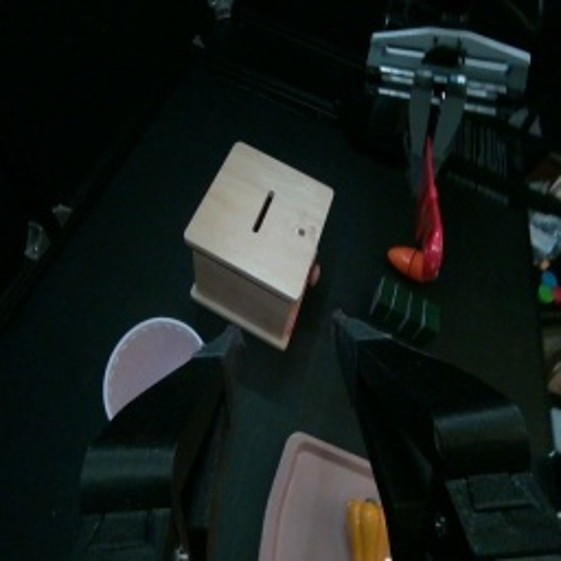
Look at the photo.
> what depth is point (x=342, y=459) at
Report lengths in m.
0.414 m.
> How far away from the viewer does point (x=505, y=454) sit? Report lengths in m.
0.072 m.
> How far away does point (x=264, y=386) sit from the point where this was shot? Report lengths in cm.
46.1 cm.
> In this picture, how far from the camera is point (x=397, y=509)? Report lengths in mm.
100 mm.
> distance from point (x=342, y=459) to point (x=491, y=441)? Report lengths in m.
0.368 m.
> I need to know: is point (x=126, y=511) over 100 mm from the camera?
No.
